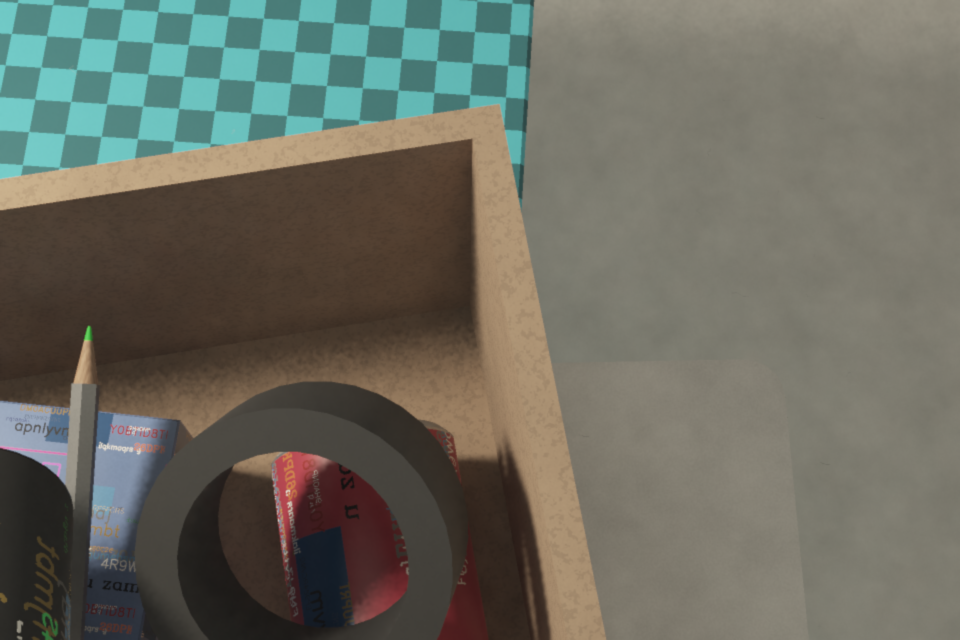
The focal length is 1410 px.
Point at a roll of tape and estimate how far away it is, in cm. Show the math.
Location: (330, 429)
Endpoints: (142, 510), (466, 510)
Size in pixels = 466 - 142 = 324 px
Actual size: about 10.8 cm
Distance from the camera = focal length * actual size / size in pixels = 1410 * 10.8 / 324 = 47.0 cm
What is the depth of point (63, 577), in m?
0.44
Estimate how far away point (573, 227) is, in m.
1.31
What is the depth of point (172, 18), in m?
0.68
